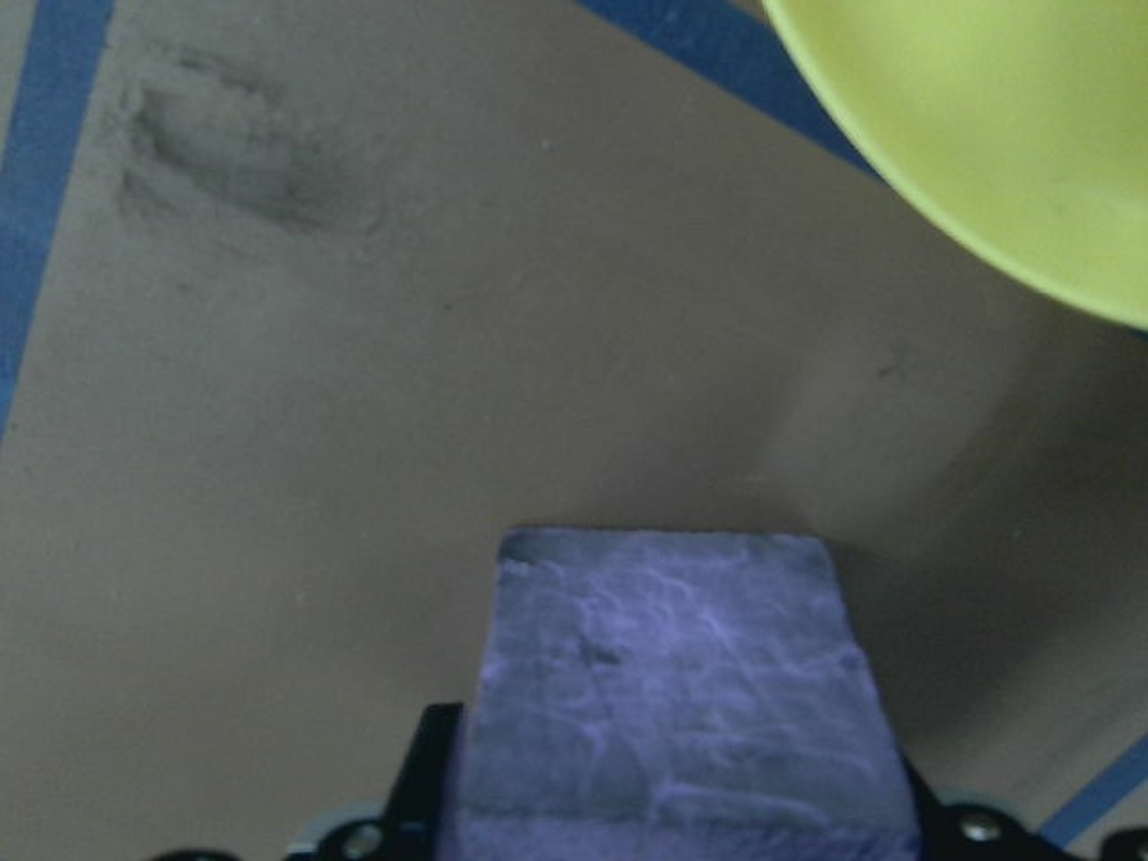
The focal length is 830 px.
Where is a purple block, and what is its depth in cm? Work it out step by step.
Position in the image: (673, 689)
Edge pixels: (478, 694), (878, 694)
Apparent span = 878 - 478 = 400 px
True span ~ 5.7 cm
Depth = focal length * true span / apparent span = 830 * 5.7 / 400 = 11.8 cm
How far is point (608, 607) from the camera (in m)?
0.133
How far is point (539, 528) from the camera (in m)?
0.154
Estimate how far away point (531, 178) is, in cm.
12.9
